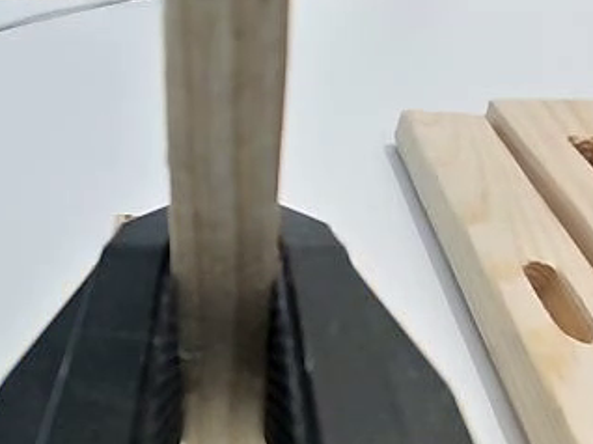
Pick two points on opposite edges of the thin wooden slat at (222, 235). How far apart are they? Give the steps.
Physical span: about 1.3 cm
Edges: (170, 235), (276, 235)
Span in the image = 276 - 170 = 106 px
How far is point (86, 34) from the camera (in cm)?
34.6
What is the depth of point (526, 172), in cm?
20.4
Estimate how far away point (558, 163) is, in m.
0.198
